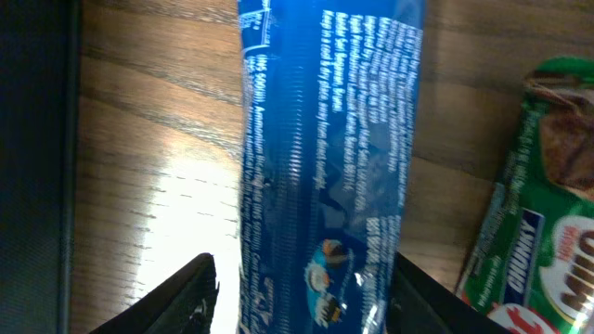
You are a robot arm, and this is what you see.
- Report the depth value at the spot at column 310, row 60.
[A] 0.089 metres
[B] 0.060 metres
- B
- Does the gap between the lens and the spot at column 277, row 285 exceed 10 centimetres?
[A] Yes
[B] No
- B
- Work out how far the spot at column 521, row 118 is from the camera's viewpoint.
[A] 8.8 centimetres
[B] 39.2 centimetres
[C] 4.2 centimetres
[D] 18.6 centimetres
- A
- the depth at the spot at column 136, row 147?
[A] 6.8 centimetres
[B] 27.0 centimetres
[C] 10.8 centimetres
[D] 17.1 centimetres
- C
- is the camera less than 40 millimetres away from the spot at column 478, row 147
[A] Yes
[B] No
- B
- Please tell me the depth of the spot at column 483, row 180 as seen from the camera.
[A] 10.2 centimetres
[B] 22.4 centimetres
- A
